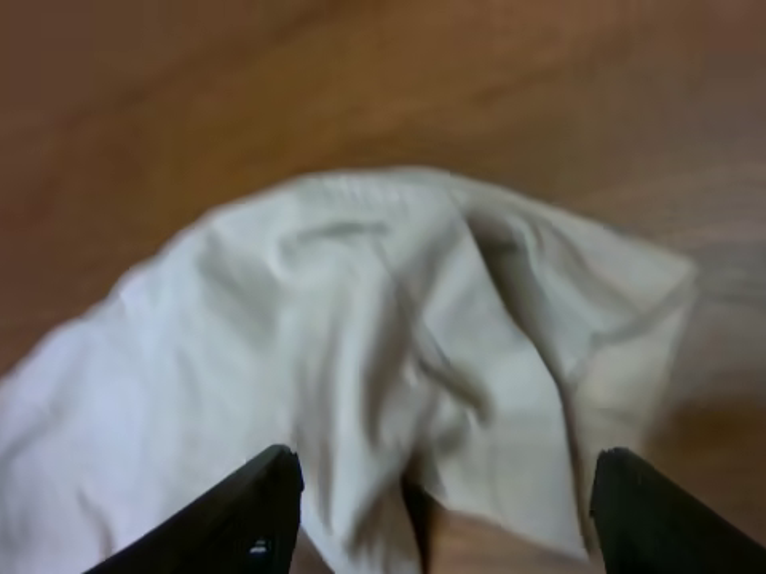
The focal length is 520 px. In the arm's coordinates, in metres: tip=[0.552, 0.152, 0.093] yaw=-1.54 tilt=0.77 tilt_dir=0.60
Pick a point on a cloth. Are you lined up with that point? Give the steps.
Cloth: pixel (394, 321)
Spot straight below the gripper: (569, 437)
Offset right in the picture ≈ -0.040 m
Offset up in the picture ≈ 0.035 m
Picture right, in the arm's axes = (cos(yaw), sin(yaw)) = (cos(-1.54), sin(-1.54)) = (0.031, -1.000)
Picture up, in the arm's axes = (-sin(yaw), cos(yaw)) = (1.000, 0.031)
Move = offset right × picture right + offset up × picture up = -0.040 × (0.031, -1.000) + 0.035 × (1.000, 0.031) = (0.034, 0.041) m
Target = tip + move = (0.552, 0.152) + (0.034, 0.041) = (0.586, 0.193) m
Distance to move = √(0.034² + 0.041²) = 0.053 m
Lined up (within 0.02 m)? 0.053 ≥ 0.02, so no
